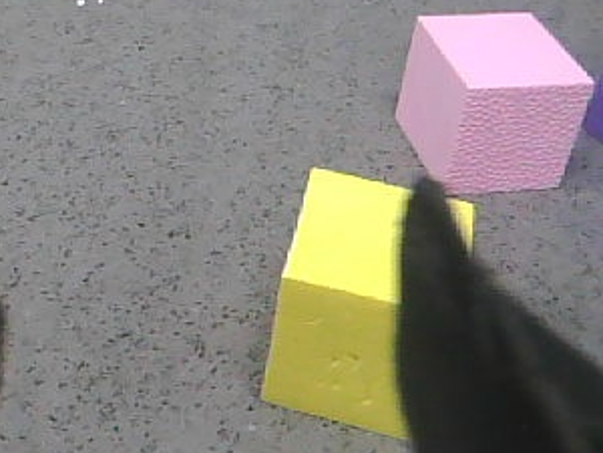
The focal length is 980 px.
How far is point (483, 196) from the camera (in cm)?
45.7
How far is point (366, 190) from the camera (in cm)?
35.6
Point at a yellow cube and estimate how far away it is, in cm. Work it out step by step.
Pixel: (330, 367)
Opposite edges: (333, 419), (374, 181)
Apparent span = sqrt((374 - 333)**2 + (419 - 181)**2) = 242 px
True span ~ 8.4 cm
Distance from the camera = focal length * true span / apparent span = 980 * 8.4 / 242 = 34.0 cm
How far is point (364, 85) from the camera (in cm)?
52.8
